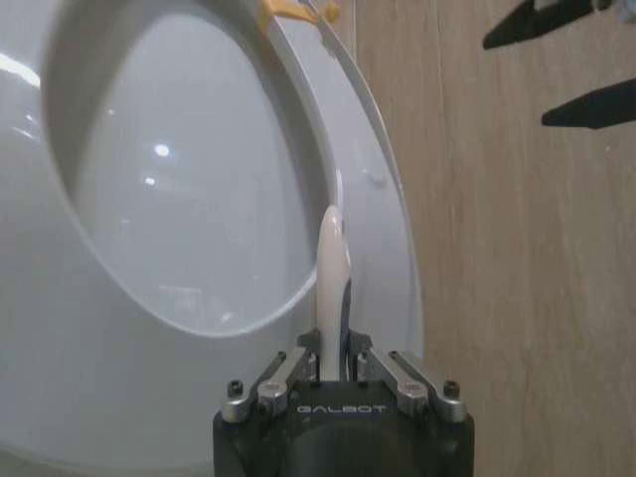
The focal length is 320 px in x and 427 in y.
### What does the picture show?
A robot gripper holds a slim, mostly white object over the rim of a glossy white bowl-shaped fixture.

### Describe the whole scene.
A dark gripper at the bottom holds a slim white object in front of a large, shiny white fixture with an oval opening. A light brown surface with a wood-like look fills the right side, where two black pointed pieces reach in from the edge. Something orange sits on the fixture's rim near the top.

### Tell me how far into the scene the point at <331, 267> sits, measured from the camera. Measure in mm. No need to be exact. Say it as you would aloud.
One hundred eighty-eight millimetres

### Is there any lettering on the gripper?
Yes, there is a word printed on its dark body.

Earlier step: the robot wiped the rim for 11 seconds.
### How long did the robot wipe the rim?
The robot wiped the rim for 11 seconds.

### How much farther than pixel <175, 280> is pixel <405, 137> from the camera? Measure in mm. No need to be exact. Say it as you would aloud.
Five hundred twenty-nine millimetres

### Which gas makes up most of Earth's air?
Nitrogen makes up most of Earth's air.

